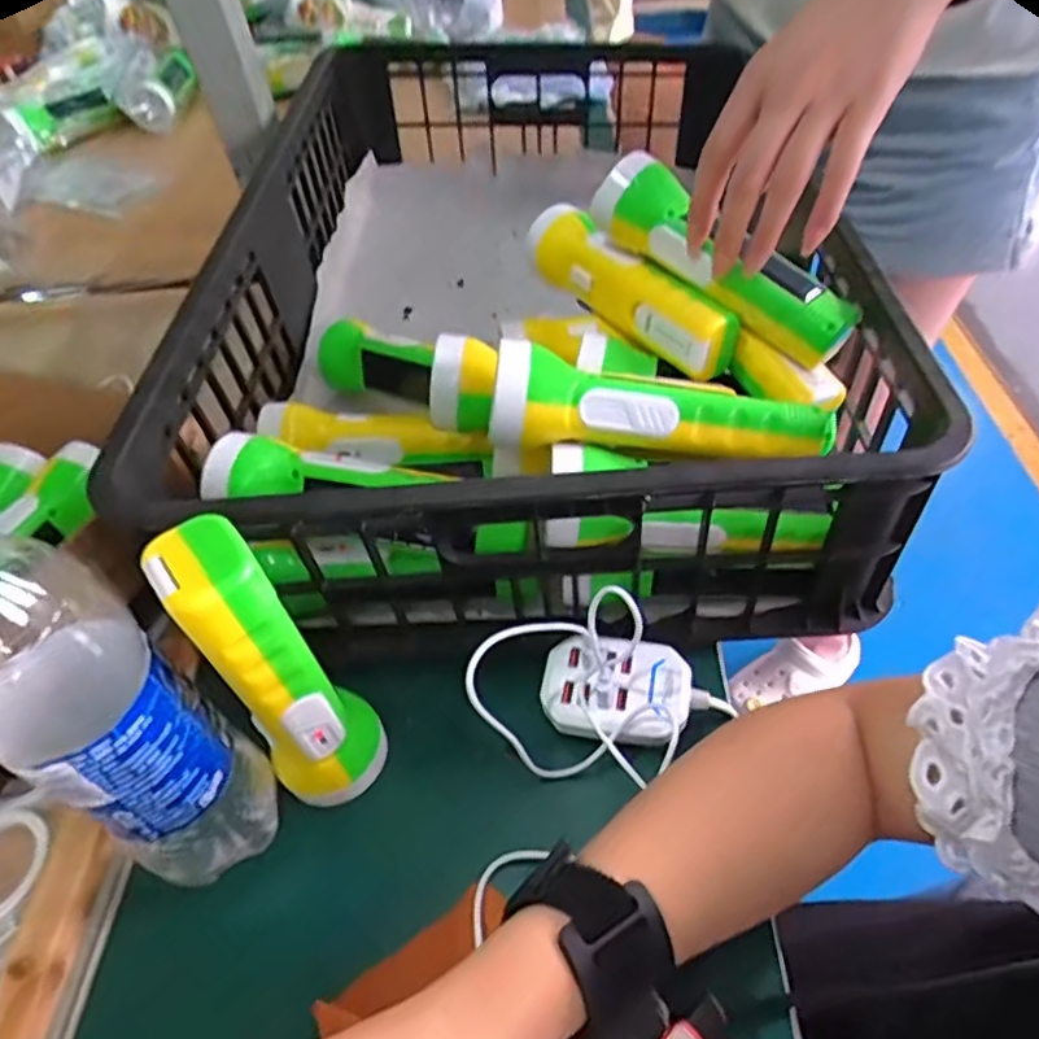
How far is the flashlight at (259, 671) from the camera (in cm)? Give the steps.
Opposite edges: (179, 526), (360, 796)
True size: about 13.9 cm
Size in pixels = sqrt((360 - 179)^2 + (796 - 526)^2) = 325 px
Focal length: about 720 px
Depth = focal length * true size / size in pixels = 720 * 13.9 / 325 = 30.8 cm
